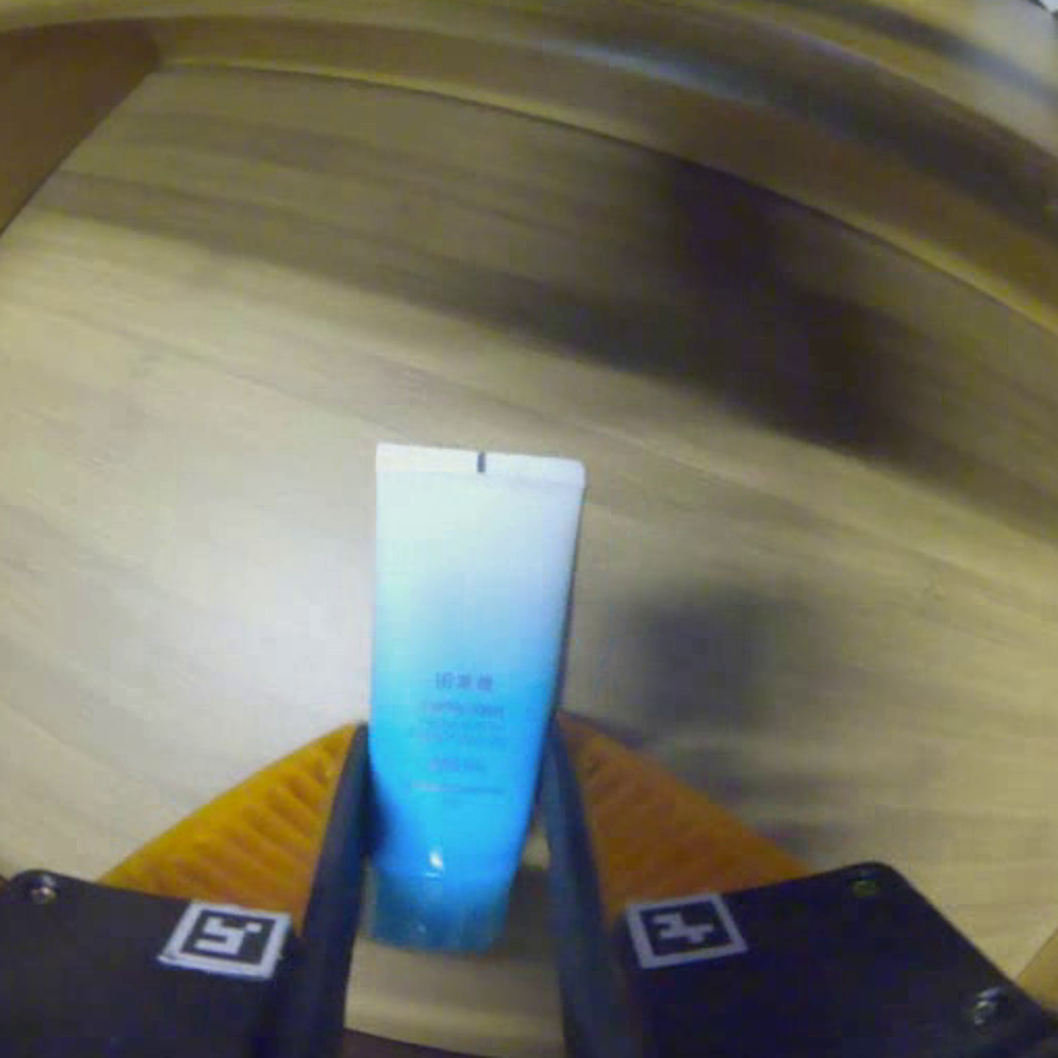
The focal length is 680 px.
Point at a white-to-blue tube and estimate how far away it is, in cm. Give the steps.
Location: (474, 504)
Endpoints: (370, 693), (552, 708)
Span in pixels = sqrt((552 - 370)**2 + (708 - 693)**2) = 183 px
True span ~ 3.5 cm
Depth = focal length * true span / span in pixels = 680 * 3.5 / 183 = 13.0 cm
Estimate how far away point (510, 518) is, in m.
0.121
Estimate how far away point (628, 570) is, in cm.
15.6
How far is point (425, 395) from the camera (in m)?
0.168
